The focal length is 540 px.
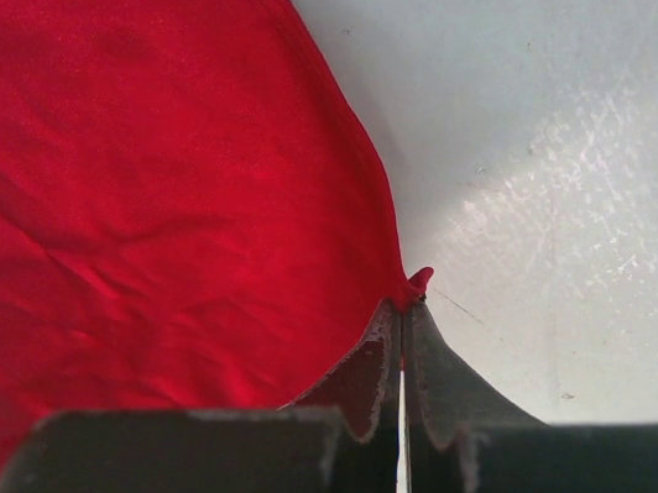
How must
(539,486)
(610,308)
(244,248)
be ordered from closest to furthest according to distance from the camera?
(539,486)
(610,308)
(244,248)

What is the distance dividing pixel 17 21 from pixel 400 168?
0.104 metres

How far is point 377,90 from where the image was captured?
13.3cm

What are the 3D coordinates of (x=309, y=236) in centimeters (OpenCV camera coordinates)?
(-0.5, -0.3, 17.5)

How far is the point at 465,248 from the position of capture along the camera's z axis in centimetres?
15.8

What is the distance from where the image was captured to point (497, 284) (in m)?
0.164

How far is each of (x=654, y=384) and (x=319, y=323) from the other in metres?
0.124

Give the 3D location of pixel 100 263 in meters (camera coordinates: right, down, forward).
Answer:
(-0.082, 0.006, 0.208)

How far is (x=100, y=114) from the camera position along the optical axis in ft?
0.540

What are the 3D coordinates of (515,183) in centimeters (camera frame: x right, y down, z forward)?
(5.1, -1.7, 13.9)

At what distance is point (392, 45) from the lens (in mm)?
125

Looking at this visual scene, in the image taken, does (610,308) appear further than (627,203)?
Yes

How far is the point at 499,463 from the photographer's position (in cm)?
3.0

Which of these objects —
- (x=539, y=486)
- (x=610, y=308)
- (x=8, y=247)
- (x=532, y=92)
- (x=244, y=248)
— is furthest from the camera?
(x=8, y=247)

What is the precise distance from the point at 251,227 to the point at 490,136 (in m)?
0.084

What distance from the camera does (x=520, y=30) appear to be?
0.375 ft

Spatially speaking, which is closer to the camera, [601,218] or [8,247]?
[601,218]

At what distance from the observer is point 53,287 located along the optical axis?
22.4 cm

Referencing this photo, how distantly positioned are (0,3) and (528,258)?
6.12 inches

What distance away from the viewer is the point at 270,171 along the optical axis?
16.3cm

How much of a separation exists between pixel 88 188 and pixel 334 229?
82mm

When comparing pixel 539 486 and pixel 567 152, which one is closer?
pixel 539 486

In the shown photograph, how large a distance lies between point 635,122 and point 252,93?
0.098 metres
